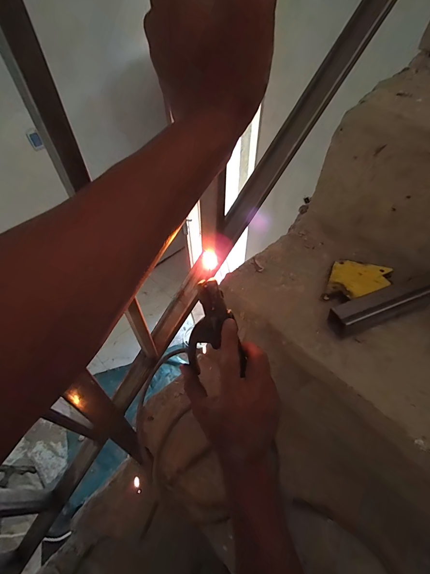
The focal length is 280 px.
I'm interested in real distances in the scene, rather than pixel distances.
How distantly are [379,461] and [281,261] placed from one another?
0.313m

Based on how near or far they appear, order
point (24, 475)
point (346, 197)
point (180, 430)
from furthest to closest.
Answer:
point (24, 475)
point (180, 430)
point (346, 197)

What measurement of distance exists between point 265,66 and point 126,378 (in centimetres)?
41.9

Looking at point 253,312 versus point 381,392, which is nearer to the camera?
point 381,392

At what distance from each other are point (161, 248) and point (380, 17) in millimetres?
368

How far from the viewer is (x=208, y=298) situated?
34.1cm

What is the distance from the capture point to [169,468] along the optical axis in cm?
48.4

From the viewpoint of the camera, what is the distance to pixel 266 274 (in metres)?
0.453

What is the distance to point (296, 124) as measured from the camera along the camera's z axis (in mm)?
340

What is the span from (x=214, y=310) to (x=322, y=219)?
28.6 cm

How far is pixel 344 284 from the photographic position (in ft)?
1.360

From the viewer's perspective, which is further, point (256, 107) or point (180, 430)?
point (180, 430)

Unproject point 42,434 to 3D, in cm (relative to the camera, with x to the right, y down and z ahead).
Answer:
(-138.0, 117.8, 226.5)

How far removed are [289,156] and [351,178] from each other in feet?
0.473

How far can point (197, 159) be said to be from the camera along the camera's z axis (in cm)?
17.8

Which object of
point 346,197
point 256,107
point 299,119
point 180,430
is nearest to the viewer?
point 256,107

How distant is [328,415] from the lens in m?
0.400

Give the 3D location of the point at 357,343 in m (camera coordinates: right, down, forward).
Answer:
(0.191, 0.076, 0.379)

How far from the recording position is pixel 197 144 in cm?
18.0

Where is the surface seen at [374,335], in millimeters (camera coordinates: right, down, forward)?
(217, 66, 385)

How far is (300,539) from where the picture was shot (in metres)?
0.430

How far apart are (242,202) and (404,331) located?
28.0 cm
